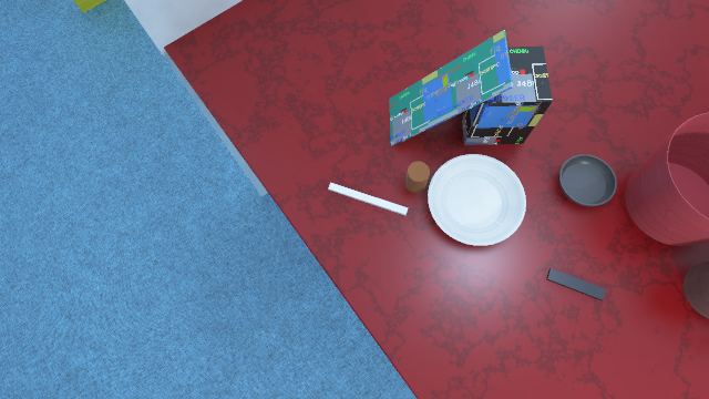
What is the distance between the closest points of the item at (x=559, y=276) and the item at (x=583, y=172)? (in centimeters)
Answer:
approximately 11.9 centimeters
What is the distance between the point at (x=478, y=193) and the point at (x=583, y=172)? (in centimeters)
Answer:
approximately 18.7 centimeters
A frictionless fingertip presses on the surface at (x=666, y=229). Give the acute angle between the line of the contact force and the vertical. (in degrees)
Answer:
approximately 83°
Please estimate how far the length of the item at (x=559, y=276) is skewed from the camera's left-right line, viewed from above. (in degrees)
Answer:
approximately 23°
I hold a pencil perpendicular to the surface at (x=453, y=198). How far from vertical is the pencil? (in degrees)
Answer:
approximately 1°
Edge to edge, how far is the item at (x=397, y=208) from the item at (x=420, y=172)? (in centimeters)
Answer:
approximately 3.2 centimeters
